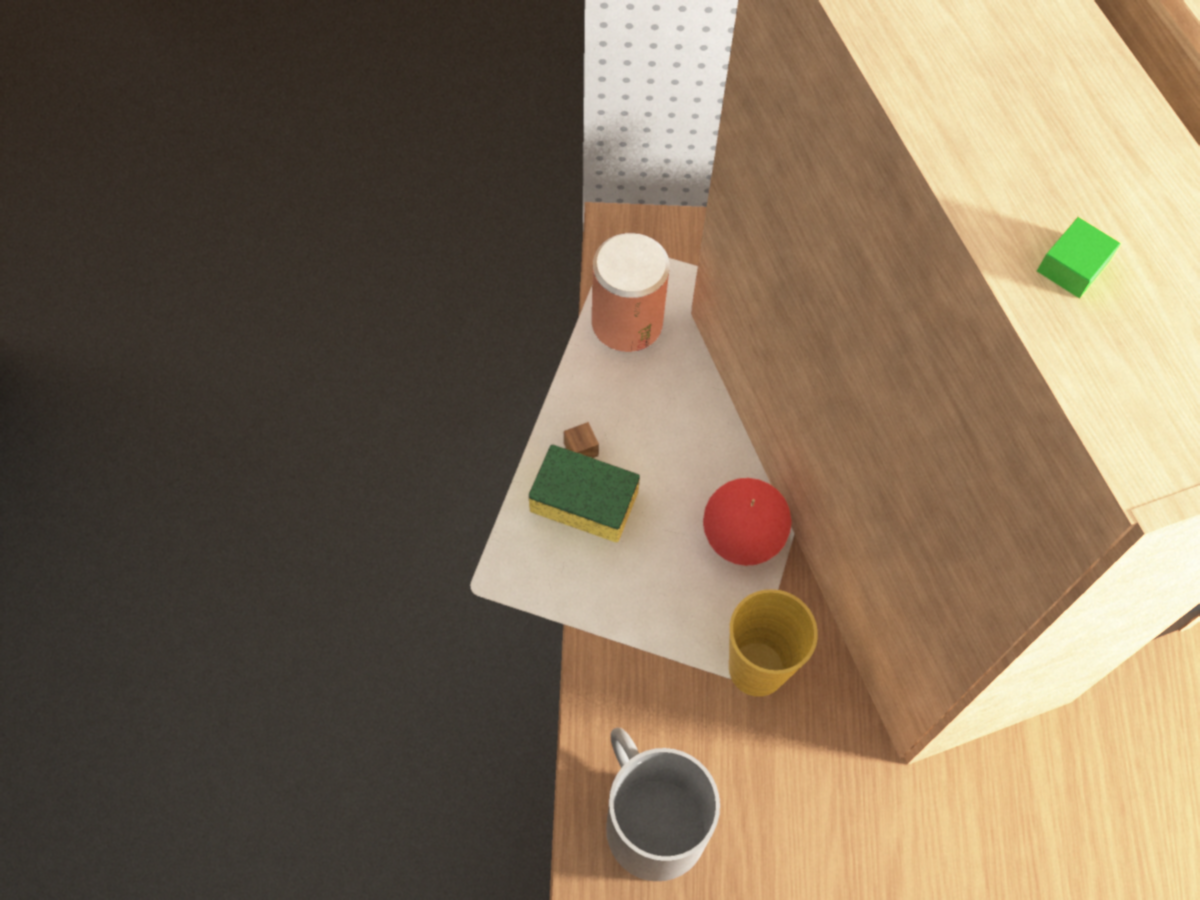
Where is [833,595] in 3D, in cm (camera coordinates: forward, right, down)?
(117.2, 21.3, 13.3)

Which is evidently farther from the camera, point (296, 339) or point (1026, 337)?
point (296, 339)

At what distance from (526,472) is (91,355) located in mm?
1190

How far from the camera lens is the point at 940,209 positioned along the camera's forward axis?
0.76 metres

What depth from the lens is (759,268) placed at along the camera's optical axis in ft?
3.58

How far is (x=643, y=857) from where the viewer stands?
3.258 feet

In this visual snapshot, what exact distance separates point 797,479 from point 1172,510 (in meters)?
0.51

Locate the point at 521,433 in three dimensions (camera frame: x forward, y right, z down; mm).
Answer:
(2087, -128, -27)

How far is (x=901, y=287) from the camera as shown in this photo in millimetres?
838

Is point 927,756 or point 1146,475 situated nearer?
point 1146,475

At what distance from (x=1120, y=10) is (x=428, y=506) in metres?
1.35

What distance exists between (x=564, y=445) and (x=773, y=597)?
0.927 feet

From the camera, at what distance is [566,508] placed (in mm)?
1194

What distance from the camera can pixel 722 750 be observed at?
3.724 ft

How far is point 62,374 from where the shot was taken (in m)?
2.12

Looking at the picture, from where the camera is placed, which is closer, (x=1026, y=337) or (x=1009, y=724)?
(x=1026, y=337)

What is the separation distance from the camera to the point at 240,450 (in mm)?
2064
